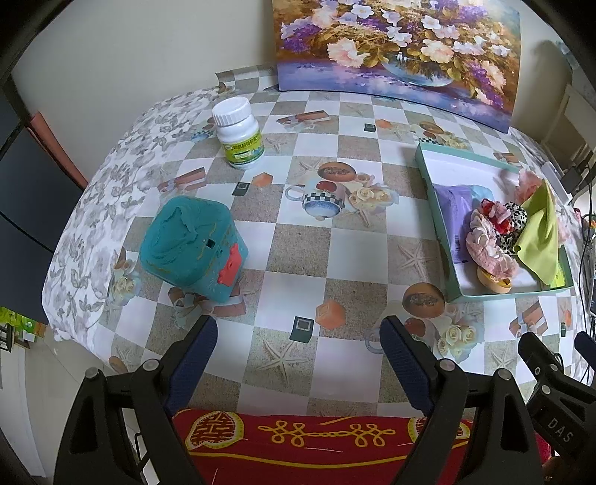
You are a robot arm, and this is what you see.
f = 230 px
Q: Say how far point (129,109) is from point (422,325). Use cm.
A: Approximately 105 centimetres.
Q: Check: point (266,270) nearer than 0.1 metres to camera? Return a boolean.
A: False
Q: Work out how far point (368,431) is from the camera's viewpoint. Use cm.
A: Approximately 12 centimetres.
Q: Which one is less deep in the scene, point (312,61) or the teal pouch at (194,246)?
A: The teal pouch at (194,246).
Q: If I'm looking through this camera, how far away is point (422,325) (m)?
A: Approximately 0.21 metres.
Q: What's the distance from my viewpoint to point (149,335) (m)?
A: Approximately 0.23 metres.
